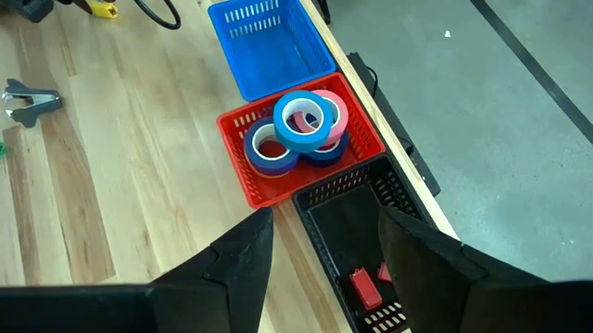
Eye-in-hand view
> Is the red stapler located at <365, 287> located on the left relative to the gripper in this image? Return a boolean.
false
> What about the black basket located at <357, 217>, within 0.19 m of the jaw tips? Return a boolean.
false
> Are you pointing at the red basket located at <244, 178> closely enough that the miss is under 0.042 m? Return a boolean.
false
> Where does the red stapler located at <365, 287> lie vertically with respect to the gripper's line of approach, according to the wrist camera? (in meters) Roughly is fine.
0.17 m down
